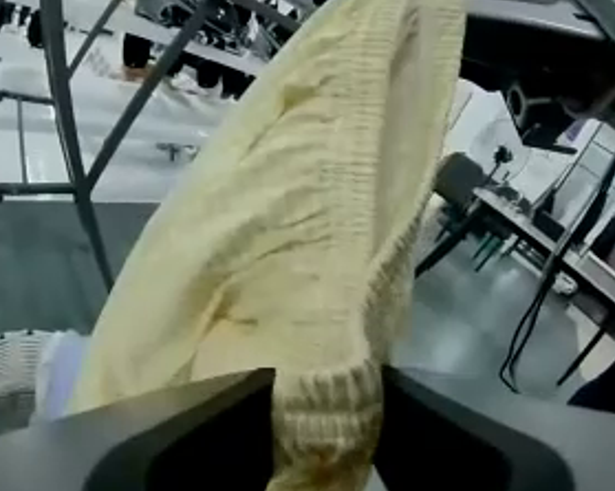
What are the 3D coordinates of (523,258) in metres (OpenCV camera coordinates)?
(2.994, 0.242, 4.151)

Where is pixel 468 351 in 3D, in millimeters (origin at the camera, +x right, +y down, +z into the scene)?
(899, 614, 1750)

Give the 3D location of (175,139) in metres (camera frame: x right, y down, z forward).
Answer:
(-0.579, -0.451, 1.345)

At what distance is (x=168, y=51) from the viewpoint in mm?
416

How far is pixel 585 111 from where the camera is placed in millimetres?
142

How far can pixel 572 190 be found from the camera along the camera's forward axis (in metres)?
3.564

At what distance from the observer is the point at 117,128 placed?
0.450 meters

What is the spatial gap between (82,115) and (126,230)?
47.8 cm

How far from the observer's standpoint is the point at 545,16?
0.111m

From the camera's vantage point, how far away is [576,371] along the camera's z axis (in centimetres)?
220.0

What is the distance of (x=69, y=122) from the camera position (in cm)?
37.5

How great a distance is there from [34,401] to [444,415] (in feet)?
2.200

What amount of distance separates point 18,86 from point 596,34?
1.640 m

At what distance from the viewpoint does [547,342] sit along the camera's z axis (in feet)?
7.825

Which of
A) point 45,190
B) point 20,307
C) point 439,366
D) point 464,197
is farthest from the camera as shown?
point 464,197

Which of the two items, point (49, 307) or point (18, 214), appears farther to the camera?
point (18, 214)

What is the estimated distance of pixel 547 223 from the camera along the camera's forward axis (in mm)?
1586

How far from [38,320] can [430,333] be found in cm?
171.1

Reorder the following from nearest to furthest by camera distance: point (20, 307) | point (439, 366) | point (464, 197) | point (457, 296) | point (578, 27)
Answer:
point (578, 27) < point (20, 307) < point (439, 366) < point (457, 296) < point (464, 197)

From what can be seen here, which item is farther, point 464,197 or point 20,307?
point 464,197

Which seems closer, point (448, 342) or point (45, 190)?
point (45, 190)

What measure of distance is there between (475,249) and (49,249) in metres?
3.728

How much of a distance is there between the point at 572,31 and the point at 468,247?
12.177 ft
